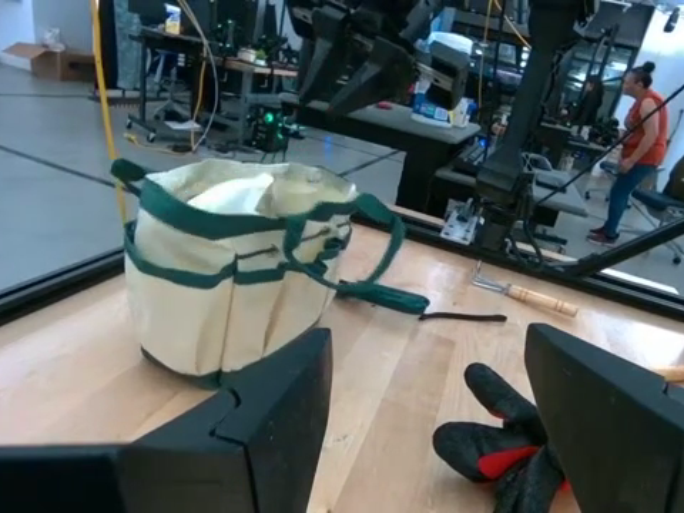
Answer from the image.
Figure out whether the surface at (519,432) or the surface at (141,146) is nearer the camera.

surface at (519,432)

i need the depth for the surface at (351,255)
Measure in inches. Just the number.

25.8

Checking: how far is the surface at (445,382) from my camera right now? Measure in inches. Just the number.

16.4

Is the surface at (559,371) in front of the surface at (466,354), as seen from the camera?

Yes.

